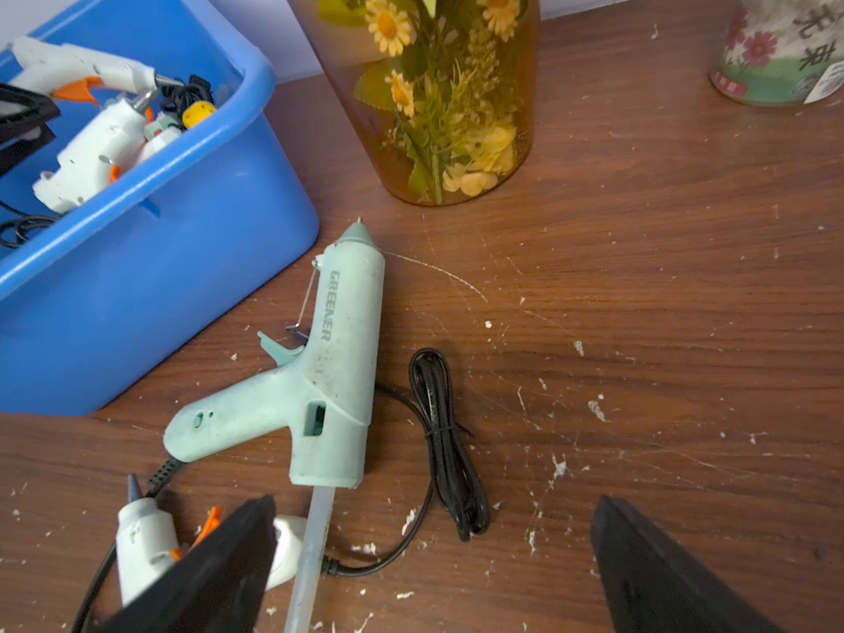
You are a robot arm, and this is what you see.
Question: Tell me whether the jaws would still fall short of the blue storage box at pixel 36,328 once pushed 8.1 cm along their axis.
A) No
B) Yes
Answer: B) Yes

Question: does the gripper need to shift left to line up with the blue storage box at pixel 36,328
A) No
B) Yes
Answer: B) Yes

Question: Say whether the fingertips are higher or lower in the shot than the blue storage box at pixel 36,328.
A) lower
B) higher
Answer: A) lower

